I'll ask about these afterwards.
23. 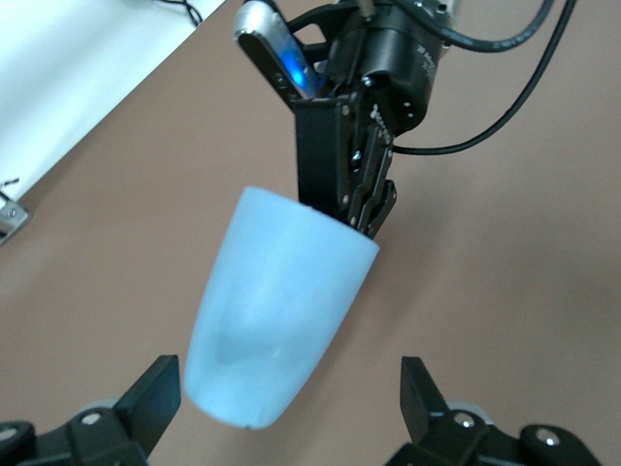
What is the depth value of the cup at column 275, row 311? 20.5 cm
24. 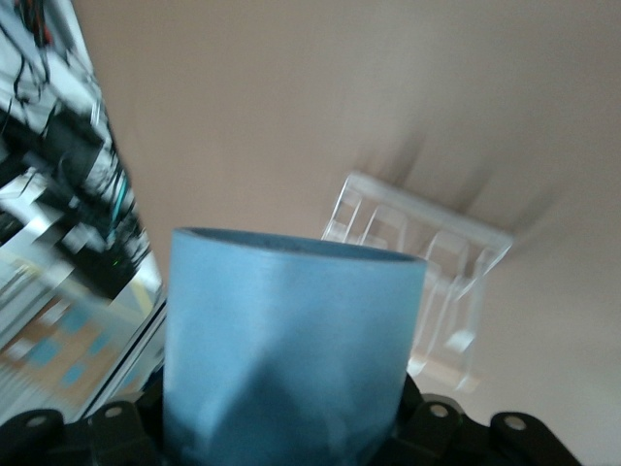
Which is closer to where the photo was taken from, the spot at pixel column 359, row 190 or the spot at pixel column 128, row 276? the spot at pixel column 359, row 190
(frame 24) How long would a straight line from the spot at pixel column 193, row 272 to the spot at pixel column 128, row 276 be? 103.5 cm
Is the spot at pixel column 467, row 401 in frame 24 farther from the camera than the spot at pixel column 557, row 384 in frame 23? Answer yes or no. yes
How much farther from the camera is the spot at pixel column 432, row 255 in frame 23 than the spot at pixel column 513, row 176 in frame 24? 6.5 cm
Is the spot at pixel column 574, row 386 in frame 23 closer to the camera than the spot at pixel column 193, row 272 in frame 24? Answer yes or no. no
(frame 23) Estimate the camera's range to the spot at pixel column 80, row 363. 47.8 cm
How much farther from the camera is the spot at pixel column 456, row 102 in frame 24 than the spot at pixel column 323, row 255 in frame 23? 17.2 cm
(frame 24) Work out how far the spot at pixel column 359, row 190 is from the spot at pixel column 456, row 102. 17.1 cm
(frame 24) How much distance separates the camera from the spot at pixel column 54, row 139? 69.3 cm
